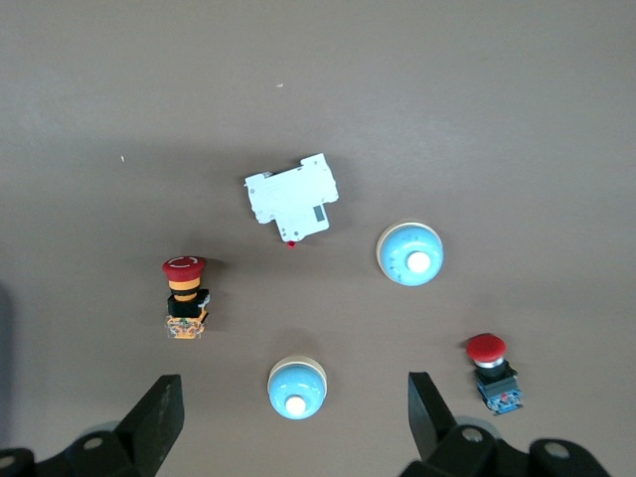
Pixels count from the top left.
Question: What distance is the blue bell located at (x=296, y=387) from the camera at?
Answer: 38.3 cm

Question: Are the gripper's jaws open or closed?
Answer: open

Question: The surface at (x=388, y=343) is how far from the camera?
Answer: 41.0 cm

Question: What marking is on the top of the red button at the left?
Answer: white curved arrows

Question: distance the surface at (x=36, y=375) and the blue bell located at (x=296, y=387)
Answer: 29.1 cm

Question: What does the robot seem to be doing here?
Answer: It seems to be getting ready to pick up one of the small items scattered on the grey surface.

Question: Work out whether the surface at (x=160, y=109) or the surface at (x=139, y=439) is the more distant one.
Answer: the surface at (x=160, y=109)

